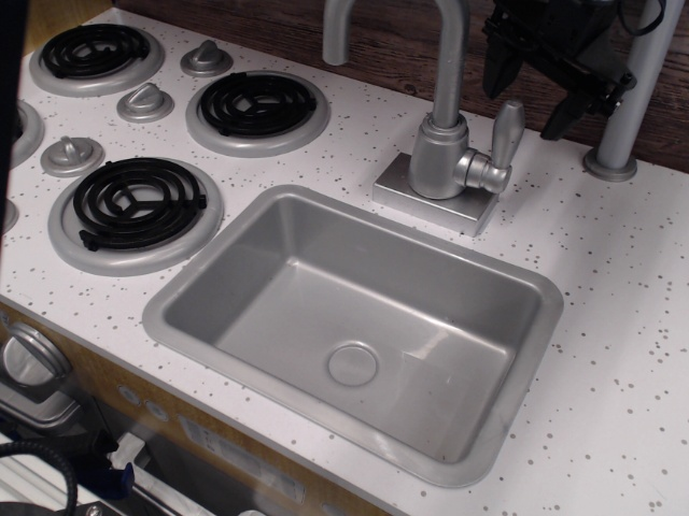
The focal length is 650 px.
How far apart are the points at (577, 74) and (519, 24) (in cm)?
4.9
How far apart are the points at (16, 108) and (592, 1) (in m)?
0.314
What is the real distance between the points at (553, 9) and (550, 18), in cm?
0.7
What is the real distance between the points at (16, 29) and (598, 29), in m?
0.350
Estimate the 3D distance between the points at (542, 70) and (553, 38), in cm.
3.1
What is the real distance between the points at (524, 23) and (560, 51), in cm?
2.9
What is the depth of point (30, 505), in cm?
26.7
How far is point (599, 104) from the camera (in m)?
0.406
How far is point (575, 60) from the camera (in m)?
0.392
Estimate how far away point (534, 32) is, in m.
0.400
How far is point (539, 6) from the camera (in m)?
0.412
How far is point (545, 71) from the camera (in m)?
0.419
